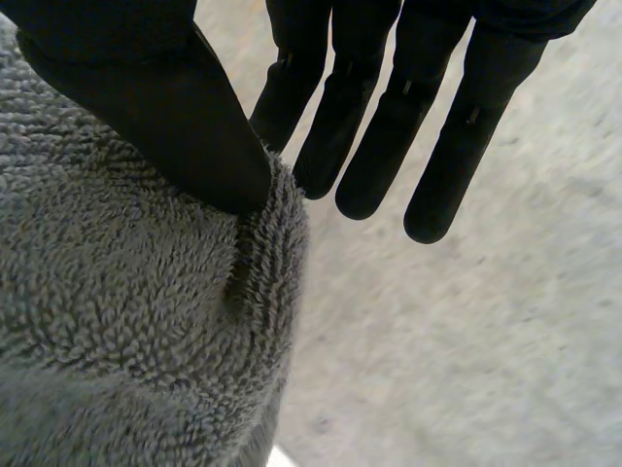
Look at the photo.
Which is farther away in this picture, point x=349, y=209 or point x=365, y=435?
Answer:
point x=365, y=435
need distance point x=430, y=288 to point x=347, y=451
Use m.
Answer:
0.262 metres
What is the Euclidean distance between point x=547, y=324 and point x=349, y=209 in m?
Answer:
0.490 metres
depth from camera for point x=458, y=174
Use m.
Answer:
0.118 metres
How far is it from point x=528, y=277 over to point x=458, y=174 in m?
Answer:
0.474 metres
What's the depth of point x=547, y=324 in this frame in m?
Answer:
0.499 metres
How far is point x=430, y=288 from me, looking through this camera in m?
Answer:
0.546 metres
